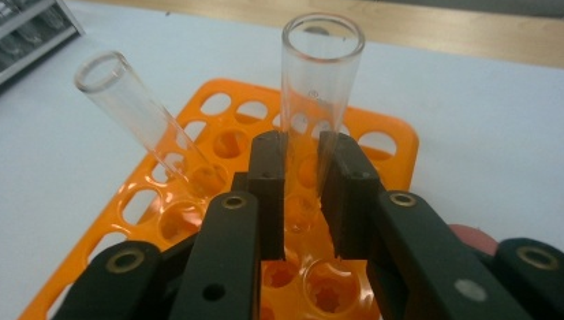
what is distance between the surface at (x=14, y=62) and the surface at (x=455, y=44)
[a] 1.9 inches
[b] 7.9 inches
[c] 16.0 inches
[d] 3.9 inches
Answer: c
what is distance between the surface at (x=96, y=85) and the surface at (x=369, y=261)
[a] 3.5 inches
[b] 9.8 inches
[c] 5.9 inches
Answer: a
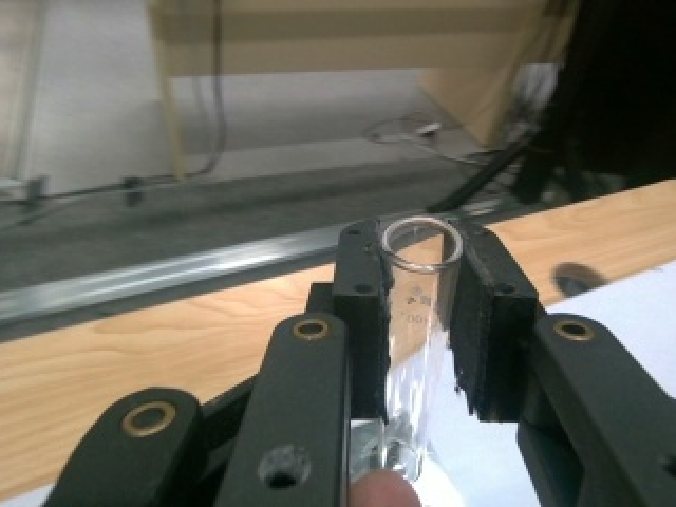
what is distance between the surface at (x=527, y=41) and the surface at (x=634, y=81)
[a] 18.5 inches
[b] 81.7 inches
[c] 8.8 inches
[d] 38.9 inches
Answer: a
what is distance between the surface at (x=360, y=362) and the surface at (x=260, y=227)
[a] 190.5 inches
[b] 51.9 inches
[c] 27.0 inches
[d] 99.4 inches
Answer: b
